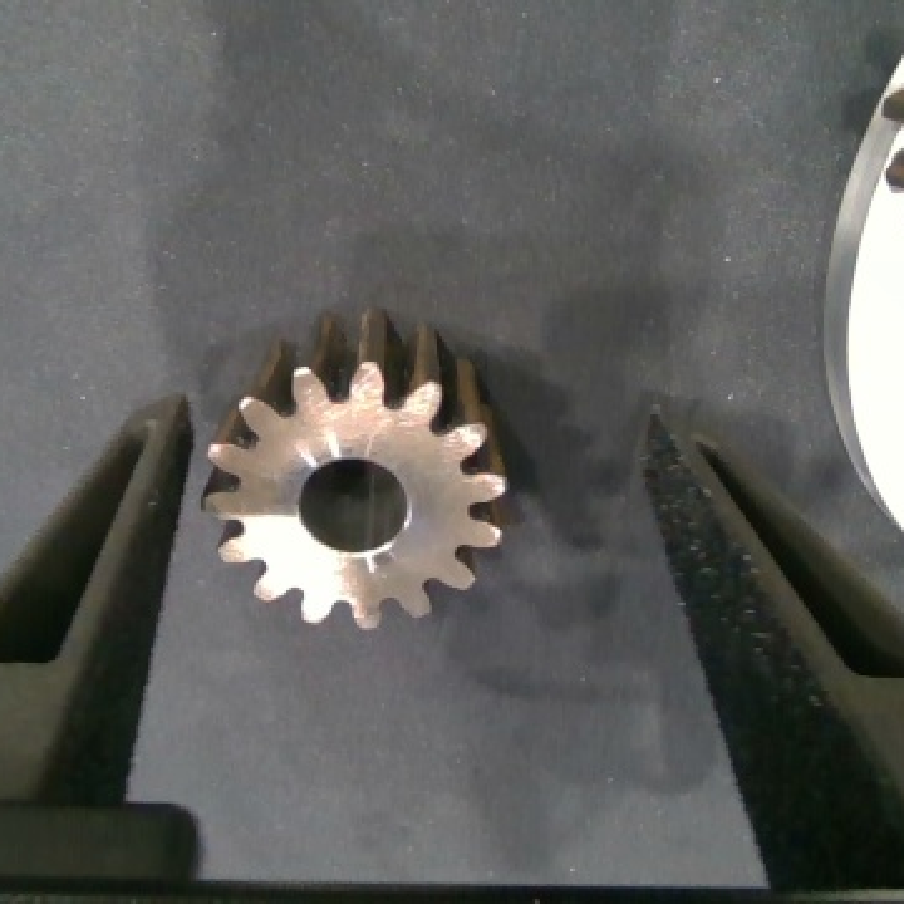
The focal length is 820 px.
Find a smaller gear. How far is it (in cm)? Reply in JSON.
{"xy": [355, 503], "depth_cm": 12.0}
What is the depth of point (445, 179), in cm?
12.0
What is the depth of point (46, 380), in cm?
13.8
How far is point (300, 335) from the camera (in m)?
0.13
